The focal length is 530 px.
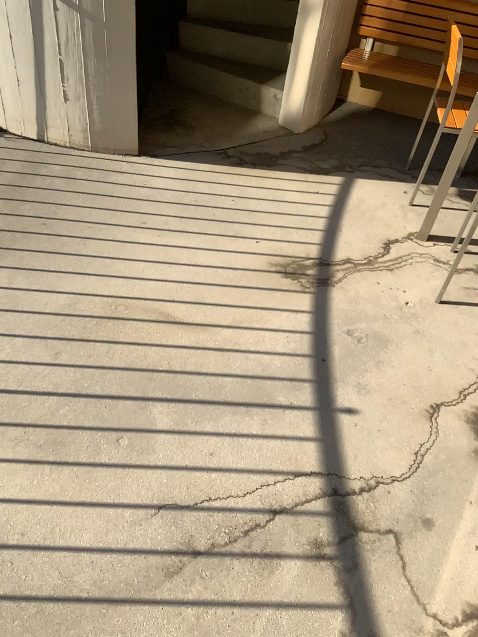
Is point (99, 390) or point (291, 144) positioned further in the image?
point (291, 144)

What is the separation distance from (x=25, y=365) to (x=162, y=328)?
0.50m

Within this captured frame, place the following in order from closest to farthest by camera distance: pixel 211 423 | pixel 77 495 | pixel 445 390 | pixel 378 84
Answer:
pixel 77 495 → pixel 211 423 → pixel 445 390 → pixel 378 84

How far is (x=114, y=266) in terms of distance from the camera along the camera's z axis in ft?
7.49

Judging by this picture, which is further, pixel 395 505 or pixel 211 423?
pixel 211 423

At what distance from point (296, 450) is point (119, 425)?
573 mm

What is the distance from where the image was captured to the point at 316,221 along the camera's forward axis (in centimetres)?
273

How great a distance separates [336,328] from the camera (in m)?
2.16

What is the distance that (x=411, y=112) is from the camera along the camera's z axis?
3857mm

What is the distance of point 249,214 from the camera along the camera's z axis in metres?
2.72

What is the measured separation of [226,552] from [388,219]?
199cm

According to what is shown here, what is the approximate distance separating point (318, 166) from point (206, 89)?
1146 mm

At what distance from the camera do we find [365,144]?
11.5ft

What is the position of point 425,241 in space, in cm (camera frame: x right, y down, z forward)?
(94, -38, 270)

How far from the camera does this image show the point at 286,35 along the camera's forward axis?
3707mm

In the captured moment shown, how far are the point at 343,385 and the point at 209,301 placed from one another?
0.65 meters

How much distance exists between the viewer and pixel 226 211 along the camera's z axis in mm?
2709

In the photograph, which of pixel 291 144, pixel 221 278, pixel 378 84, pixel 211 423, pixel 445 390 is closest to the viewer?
pixel 211 423

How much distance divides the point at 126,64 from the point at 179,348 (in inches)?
62.5

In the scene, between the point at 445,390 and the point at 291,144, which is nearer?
the point at 445,390

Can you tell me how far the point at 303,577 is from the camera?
1.43 m

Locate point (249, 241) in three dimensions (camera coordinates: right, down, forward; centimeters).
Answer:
(4, -36, 254)

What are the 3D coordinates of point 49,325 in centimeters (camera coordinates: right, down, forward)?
(-71, 3, 199)
